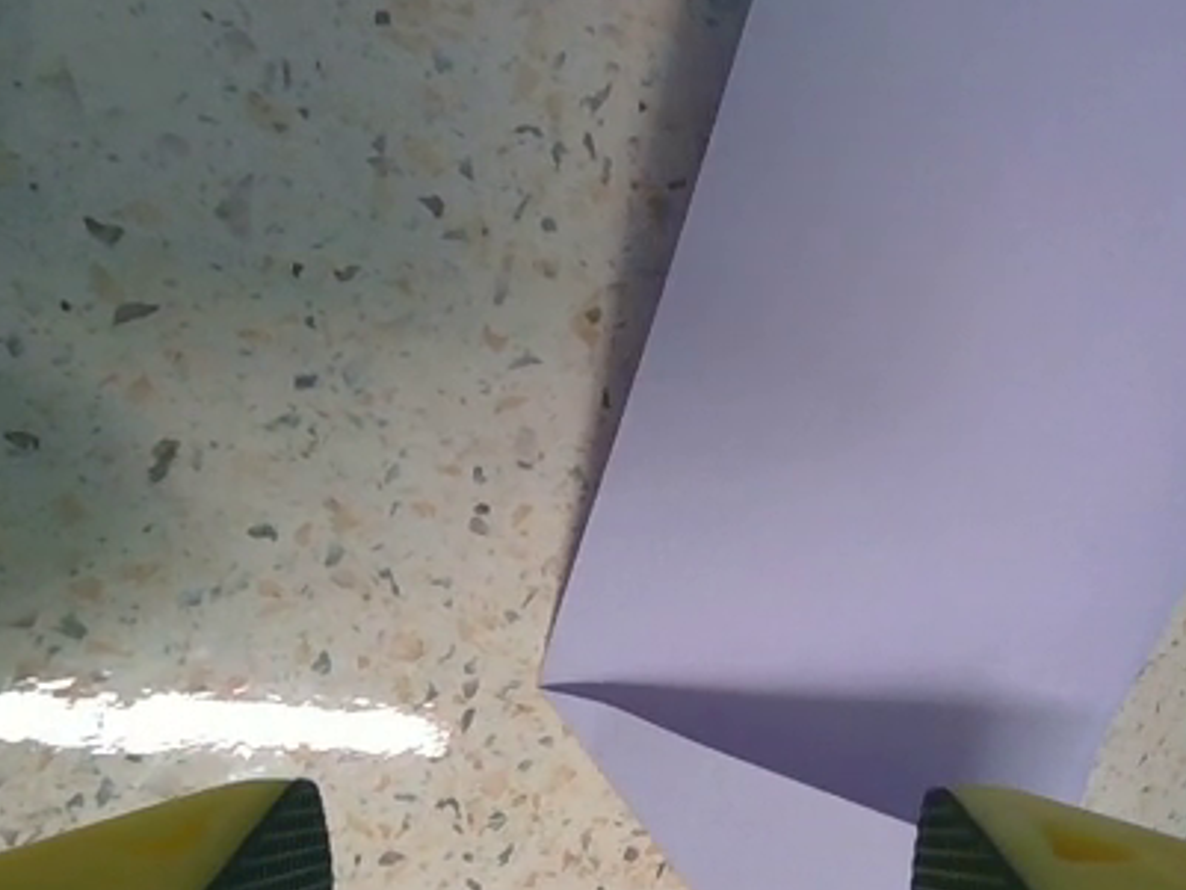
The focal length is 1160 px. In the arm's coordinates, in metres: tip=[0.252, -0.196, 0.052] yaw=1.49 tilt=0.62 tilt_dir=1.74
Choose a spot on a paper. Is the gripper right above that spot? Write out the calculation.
Paper: pixel (1054, 181)
Going straight down, the gripper lands at: (401, 624)
Error right in the picture ~ 0.082 m
Error up in the picture ~ 0.044 m
Picture right, in the arm's axes = (cos(yaw), sin(yaw)) = (cos(1.49), sin(1.49)) = (0.081, 0.997)
Picture up, in the arm's axes = (-sin(yaw), cos(yaw)) = (-0.997, 0.081)
Move = error right * picture right + error up * picture up = 0.082 * (0.081, 0.997) + 0.044 * (-0.997, 0.081) = (-0.037, 0.085) m
New position = tip + move = (0.252, -0.196) + (-0.037, 0.085) = (0.215, -0.111) m
Length of the move = sqrt((-0.037)**2 + 0.085**2) = 0.093 m
Lined up (within 0.02 m)? 0.093 >= 0.02, so no
